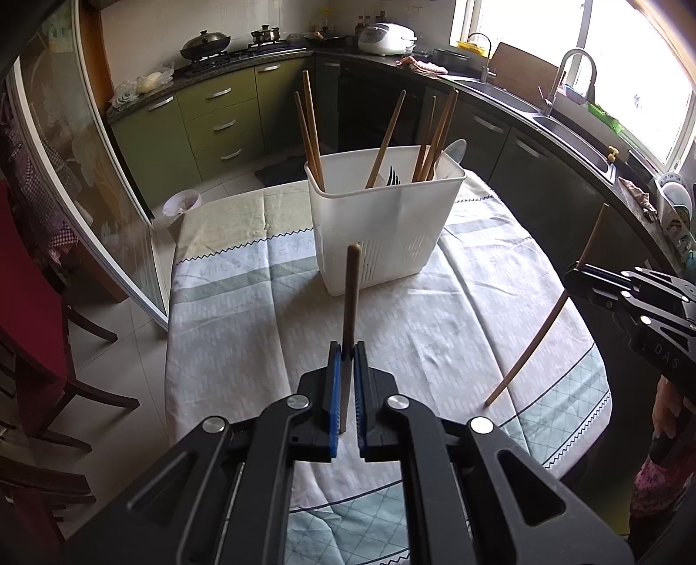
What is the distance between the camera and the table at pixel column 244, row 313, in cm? About 30.9 centimetres from the camera.
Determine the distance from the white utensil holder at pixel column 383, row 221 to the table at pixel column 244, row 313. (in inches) ~7.7 inches
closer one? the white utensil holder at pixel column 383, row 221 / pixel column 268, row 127 It looks like the white utensil holder at pixel column 383, row 221 is nearer.
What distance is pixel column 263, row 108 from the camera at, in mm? I'd estimate 1339 millimetres.
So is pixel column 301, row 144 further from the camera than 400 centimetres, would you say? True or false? false
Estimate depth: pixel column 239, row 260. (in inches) 13.9 inches from the camera.
